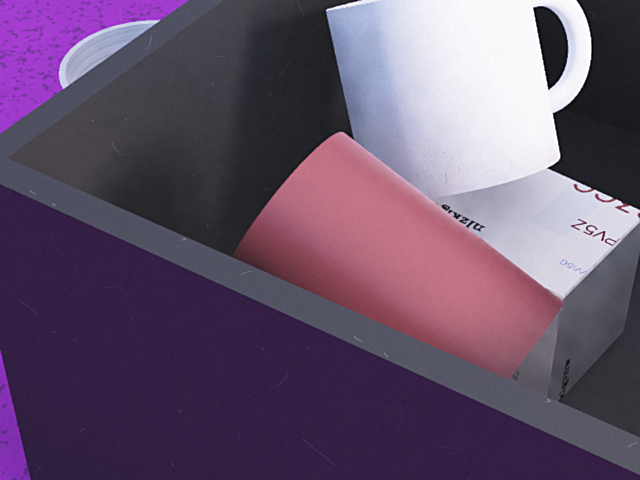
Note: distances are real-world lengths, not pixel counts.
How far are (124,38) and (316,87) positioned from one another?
0.111 m

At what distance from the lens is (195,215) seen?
55.7cm

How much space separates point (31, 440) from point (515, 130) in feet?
0.751

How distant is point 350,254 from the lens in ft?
1.411

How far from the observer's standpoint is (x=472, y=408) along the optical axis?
0.356 metres

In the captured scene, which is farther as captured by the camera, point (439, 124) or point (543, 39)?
point (543, 39)

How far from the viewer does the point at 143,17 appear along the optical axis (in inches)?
32.76

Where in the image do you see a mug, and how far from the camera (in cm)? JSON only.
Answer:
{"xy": [455, 87], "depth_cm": 49.9}

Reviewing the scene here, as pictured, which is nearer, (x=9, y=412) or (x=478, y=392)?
(x=478, y=392)

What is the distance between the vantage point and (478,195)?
22.49 inches

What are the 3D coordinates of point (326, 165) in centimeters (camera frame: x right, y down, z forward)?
(0.2, -2.5, 44.0)

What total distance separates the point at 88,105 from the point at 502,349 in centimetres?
17.1

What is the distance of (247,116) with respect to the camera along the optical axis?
1.850 feet

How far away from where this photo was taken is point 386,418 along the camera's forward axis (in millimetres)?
380

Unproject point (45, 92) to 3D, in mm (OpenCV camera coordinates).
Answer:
(-162, -87, 768)

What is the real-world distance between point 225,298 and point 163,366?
54mm

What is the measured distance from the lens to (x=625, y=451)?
0.339 metres

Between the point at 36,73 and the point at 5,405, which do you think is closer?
the point at 5,405
